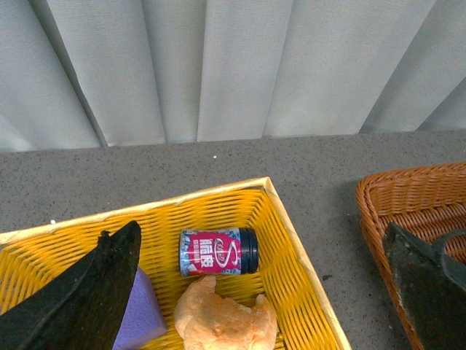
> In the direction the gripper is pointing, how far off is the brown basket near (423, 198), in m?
roughly 0.236 meters
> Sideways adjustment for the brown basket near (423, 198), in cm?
right: 24.1 centimeters
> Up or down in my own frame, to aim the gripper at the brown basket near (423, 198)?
down
